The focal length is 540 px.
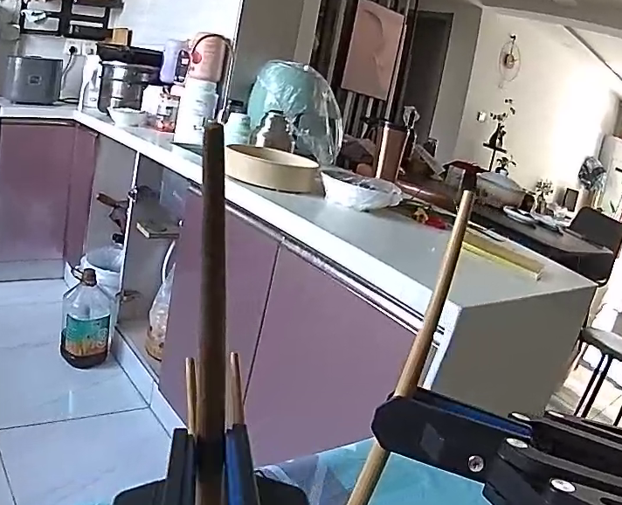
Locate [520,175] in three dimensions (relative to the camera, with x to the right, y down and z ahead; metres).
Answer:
(1.954, -0.733, 4.693)

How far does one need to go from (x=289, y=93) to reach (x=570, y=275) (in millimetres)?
976

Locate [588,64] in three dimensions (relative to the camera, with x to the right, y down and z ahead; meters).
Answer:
(2.912, -1.946, 4.758)

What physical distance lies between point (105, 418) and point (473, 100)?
3921mm

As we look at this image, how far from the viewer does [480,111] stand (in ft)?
14.32

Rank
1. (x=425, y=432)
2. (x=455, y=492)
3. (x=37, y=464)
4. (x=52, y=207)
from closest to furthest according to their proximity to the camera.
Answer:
(x=425, y=432)
(x=455, y=492)
(x=37, y=464)
(x=52, y=207)

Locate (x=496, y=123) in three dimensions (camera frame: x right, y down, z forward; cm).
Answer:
(165.8, -113.8, 445.5)

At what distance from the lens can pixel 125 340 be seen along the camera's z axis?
175.2 cm

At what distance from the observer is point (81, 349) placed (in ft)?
5.49

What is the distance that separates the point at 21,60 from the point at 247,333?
5.379 ft

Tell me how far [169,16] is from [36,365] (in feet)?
4.92

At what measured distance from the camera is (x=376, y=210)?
46.92 inches

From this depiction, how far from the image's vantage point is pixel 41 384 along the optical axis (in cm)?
153.5

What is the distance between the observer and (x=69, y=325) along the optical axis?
64.96 inches

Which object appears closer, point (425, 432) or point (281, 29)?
point (425, 432)

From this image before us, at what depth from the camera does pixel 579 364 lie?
3.01 m

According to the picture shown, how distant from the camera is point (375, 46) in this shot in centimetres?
368.9

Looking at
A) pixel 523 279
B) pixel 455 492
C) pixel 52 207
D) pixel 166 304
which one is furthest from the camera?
pixel 52 207

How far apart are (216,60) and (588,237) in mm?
2158

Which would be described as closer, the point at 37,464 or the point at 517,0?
the point at 37,464

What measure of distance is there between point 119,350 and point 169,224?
50.3 cm

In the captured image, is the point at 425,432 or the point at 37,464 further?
the point at 37,464

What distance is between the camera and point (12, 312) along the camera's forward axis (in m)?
1.89
